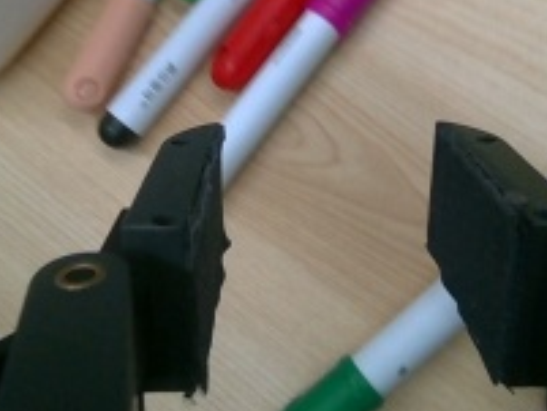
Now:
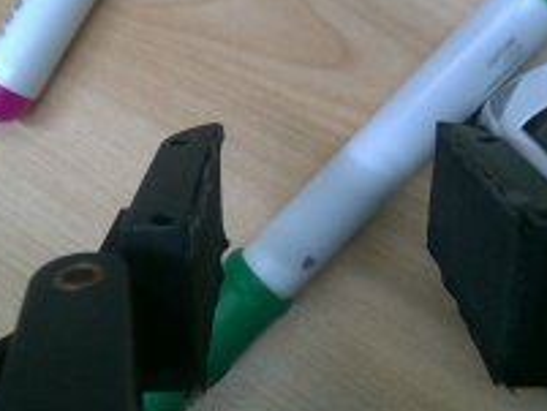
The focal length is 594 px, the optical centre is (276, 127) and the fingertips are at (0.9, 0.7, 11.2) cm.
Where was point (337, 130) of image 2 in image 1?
[424, 273]
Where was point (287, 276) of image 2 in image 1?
[385, 379]
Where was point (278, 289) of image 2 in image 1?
[378, 388]
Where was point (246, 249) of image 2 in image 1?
[353, 355]
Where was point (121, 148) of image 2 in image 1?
[256, 268]
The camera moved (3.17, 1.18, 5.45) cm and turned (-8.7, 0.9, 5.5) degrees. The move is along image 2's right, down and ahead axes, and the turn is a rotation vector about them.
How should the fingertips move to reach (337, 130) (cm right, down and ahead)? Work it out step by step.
In image 1: (424, 273)
Lens distortion: small
With the camera's turn undone = (424, 273) rotated by (8.7, -0.9, -5.5) degrees = (419, 166)
Disparity in x = 419 − 337 = 82 px
Pixels from centre = 419 − 276 = 143 px
Depth = (focal length × move right − pixels from centre × move ahead) ÷ disparity = (594 × 3.17 − 143 × 5.45) ÷ 82 = (1882.98 − 779.35) ÷ 82 = 1103.63 ÷ 82 = 13.5 cm
Right of the camera = (x − centre x) × depth ÷ focal length = (337 − 276) × 13.5 ÷ 594 = 1.4 cm
Down from the camera = (y − centre y) × depth ÷ focal length = (130 − 127) × 13.5 ÷ 594 = 0.1 cm
From the fingertips = (right, down, depth) − fingertips = (1.4, 0.1, 13.5) − (0.9, 0.7, 11.2) = (0.5, -0.6, 2.3) cm
Would the fingertips close on that exact spot? no
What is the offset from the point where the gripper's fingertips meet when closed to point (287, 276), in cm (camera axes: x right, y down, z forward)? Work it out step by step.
In image 1: (385, 379)
Lens distortion: small
With the camera's turn undone = (385, 379) rotated by (8.7, -0.9, -5.5) degrees = (389, 268)
Disparity in x = 389 − 287 = 102 px
Pixels from centre = 389 − 276 = 113 px
Depth = (focal length × move right − pixels from centre × move ahead) ÷ disparity = (594 × 3.17 − 113 × 5.45) ÷ 102 = (1882.98 − 615.85) ÷ 102 = 1267.13 ÷ 102 = 12.4 cm
Right of the camera = (x − centre x) × depth ÷ focal length = (287 − 276) × 12.4 ÷ 594 = 0.2 cm
Down from the camera = (y − centre y) × depth ÷ focal length = (276 − 127) × 12.4 ÷ 594 = 3.1 cm
From the fingertips = (right, down, depth) − fingertips = (0.2, 3.1, 12.4) − (0.9, 0.7, 11.2) = (-0.7, 2.4, 1.2) cm
Would the fingertips close on that exact spot? no
